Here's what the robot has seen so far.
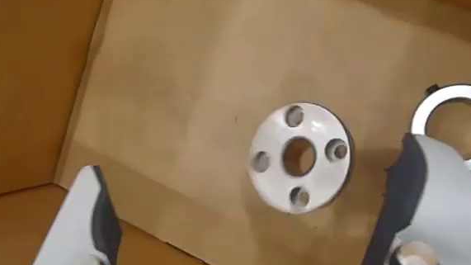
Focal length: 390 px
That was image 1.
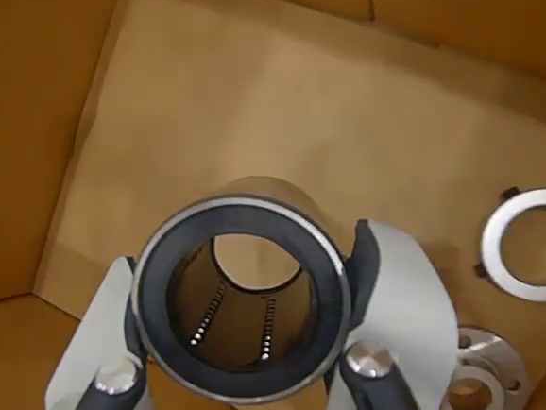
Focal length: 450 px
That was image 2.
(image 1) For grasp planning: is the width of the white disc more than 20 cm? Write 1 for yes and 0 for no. 0
